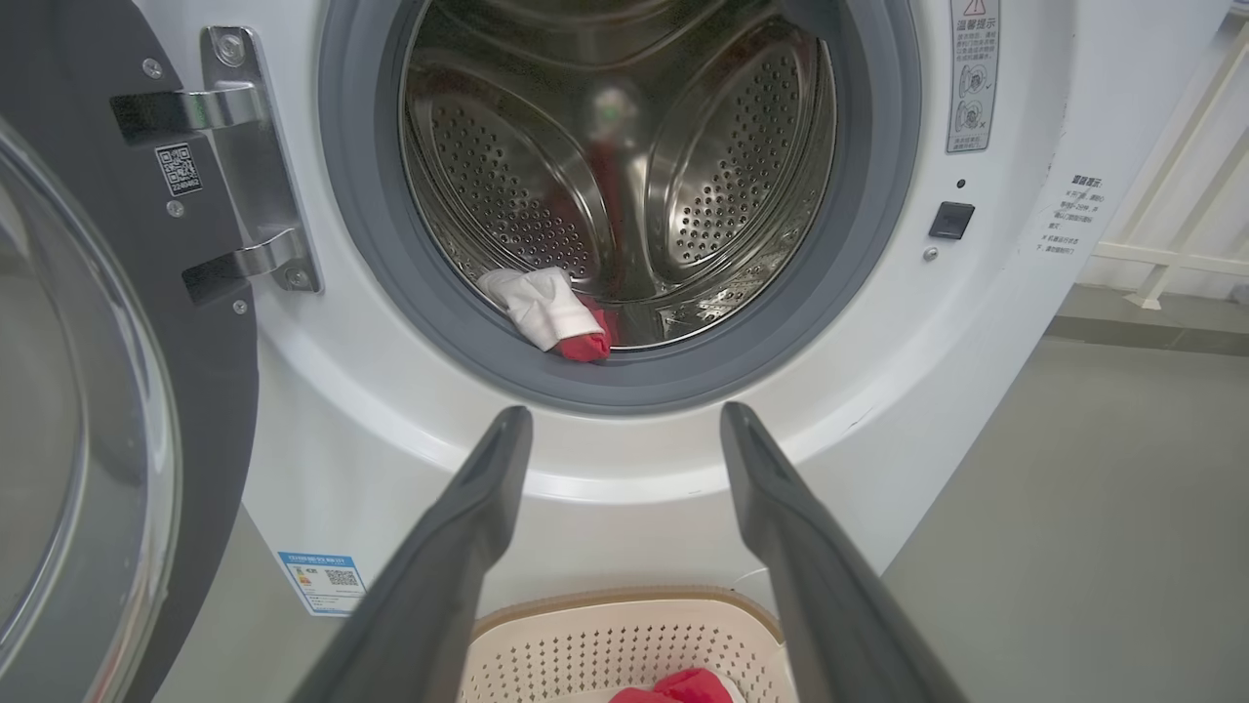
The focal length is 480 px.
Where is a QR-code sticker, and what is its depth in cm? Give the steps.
Location: (178, 168)
Opposite edges: (170, 145), (188, 194)
Span in pixels = √((188 − 170)² + (194 − 145)²) = 52 px
True span ≈ 2.1 cm
Distance from the camera = focal length × true span ÷ span in pixels = 480 × 2.1 ÷ 52 = 19.4 cm
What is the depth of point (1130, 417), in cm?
85.0
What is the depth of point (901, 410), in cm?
34.2
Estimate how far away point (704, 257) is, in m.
0.625
